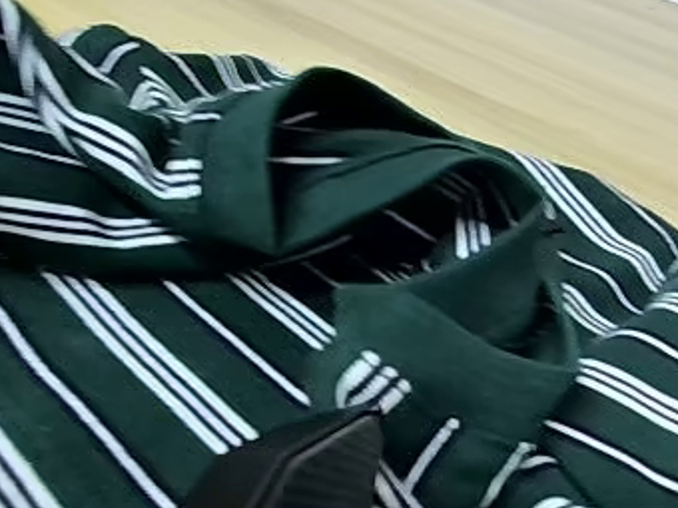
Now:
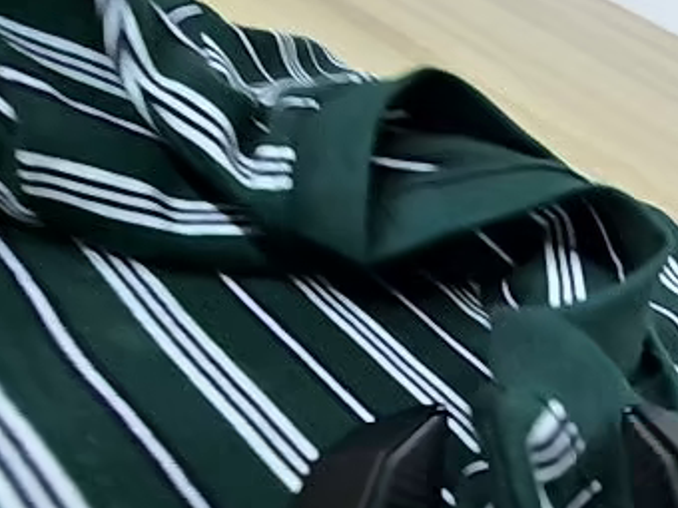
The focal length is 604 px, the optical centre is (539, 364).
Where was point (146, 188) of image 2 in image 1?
[82, 212]
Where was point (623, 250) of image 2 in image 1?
[516, 214]
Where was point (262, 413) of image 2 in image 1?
[195, 393]
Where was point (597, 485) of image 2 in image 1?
[454, 422]
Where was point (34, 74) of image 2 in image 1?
out of view
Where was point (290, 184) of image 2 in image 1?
[199, 191]
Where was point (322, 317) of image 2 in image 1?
[253, 306]
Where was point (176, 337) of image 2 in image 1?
[120, 337]
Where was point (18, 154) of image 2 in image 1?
out of view
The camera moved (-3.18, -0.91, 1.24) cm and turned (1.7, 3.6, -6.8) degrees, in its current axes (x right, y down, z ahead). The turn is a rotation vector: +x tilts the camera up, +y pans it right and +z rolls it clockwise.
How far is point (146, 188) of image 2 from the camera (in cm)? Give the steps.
Match in image 1: (82, 212)
Lens distortion: small
With the camera's turn undone = (82, 212) rotated by (-1.7, -3.6, 6.8) degrees = (45, 166)
Parallax in x = 45 - 146 = -101 px
Pixels from centre = 45 - 539 = -494 px
Depth = (focal length * move right - pixels from centre * move ahead) / parallax = (604 * (-3.18) - (-494) * 1.24) / (-101) = (-1920.72 - (-612.56)) / (-101) = -1308.16 / (-101) = 13.0 cm
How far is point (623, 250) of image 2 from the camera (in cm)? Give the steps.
Match in image 1: (516, 214)
Lens distortion: small
With the camera's turn undone = (516, 214) rotated by (-1.7, -3.6, 6.8) degrees = (495, 228)
Parallax in x = 495 - 623 = -128 px
Pixels from centre = 495 - 539 = -44 px
Depth = (focal length * move right - pixels from centre * move ahead) / parallax = (604 * (-3.18) - (-44) * 1.24) / (-128) = (-1920.72 - (-54.56)) / (-128) = -1866.16 / (-128) = 14.6 cm
